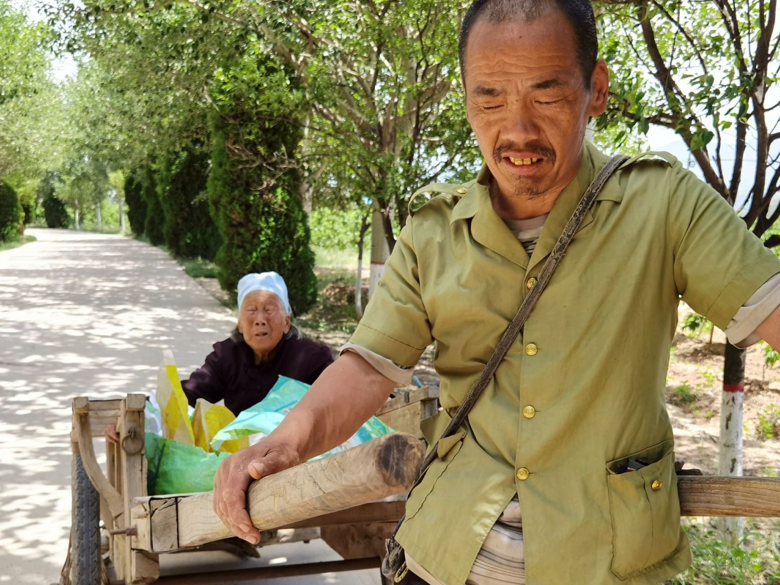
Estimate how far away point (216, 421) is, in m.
4.17
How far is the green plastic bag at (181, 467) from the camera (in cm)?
353.1
